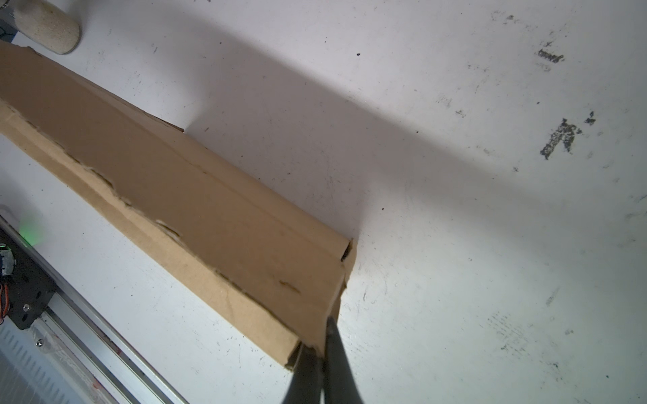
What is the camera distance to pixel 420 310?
255mm

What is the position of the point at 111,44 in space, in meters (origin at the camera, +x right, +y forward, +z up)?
(-0.342, 0.367, 0.233)

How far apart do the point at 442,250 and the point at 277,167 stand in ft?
0.722

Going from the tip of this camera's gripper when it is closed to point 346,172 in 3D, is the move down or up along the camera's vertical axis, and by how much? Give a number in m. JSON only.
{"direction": "up", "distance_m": 0.081}

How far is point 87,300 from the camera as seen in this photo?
0.324m

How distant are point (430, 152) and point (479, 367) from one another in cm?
22.5

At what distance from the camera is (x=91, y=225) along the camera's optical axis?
33.6 cm

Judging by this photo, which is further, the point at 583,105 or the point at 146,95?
the point at 146,95

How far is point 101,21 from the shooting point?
0.376 m

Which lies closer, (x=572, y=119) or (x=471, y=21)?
(x=572, y=119)

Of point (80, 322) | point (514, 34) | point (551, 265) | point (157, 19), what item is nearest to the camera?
point (551, 265)

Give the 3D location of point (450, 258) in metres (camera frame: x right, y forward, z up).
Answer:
(0.143, 0.255, -0.063)

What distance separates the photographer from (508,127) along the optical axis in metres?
0.260

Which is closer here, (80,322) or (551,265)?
(551,265)

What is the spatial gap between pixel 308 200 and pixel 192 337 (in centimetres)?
22.4

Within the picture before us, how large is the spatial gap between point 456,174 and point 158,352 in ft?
1.418

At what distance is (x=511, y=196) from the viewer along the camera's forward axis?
0.827 ft

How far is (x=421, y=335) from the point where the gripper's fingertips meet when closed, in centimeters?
21.3

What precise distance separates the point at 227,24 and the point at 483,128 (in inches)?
14.73

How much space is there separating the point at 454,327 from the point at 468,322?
0.016 m

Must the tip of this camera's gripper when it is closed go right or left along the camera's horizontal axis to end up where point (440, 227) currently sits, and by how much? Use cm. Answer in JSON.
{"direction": "right", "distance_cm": 13.6}

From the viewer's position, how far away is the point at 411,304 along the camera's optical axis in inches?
10.10

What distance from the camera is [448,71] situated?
0.278 meters

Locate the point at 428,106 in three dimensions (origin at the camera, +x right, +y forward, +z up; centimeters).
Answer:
(12.9, 27.7, 10.5)

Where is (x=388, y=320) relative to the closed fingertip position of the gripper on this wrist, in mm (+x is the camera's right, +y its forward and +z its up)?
(76, 164, -80)

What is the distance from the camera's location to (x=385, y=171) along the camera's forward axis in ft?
0.908

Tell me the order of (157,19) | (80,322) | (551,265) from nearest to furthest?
1. (551,265)
2. (80,322)
3. (157,19)
